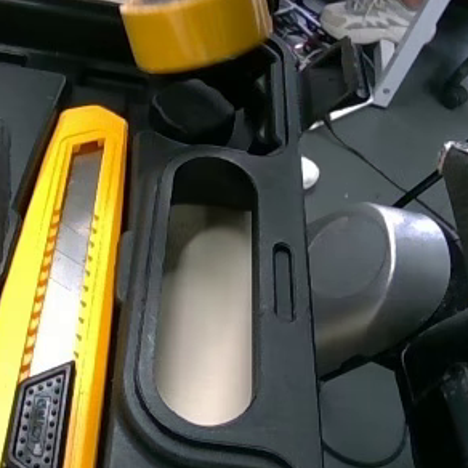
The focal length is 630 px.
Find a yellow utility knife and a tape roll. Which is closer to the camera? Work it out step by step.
Yellow utility knife: at (39, 412), depth ≈ 14.3 cm
Tape roll: at (181, 31), depth ≈ 18.2 cm
Depths: 14.3 < 18.2
Closer to the camera: yellow utility knife
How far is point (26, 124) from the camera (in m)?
0.203
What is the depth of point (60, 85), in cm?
21.8
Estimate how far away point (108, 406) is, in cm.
15.0
